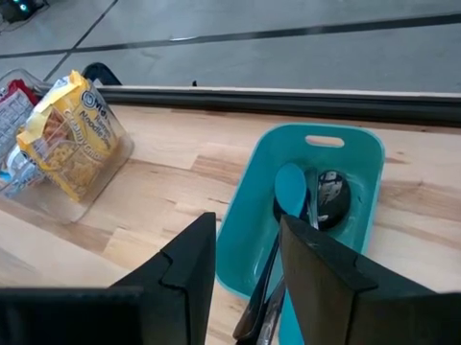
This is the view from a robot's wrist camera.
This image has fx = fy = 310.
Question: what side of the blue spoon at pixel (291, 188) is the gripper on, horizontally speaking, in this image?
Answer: Left

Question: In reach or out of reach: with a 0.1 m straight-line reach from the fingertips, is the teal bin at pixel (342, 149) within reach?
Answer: No

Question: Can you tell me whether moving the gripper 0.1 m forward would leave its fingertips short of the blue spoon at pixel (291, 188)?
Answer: Yes

